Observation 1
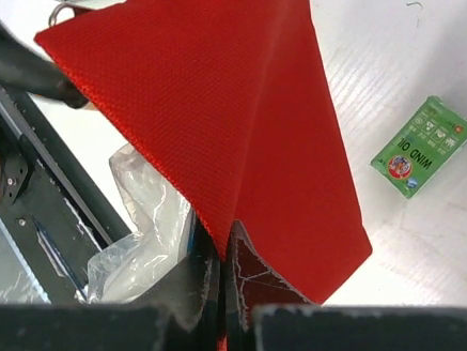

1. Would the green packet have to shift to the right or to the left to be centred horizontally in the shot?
Left.
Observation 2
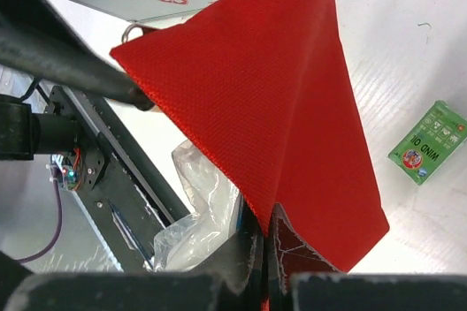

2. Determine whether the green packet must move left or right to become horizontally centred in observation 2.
Left.
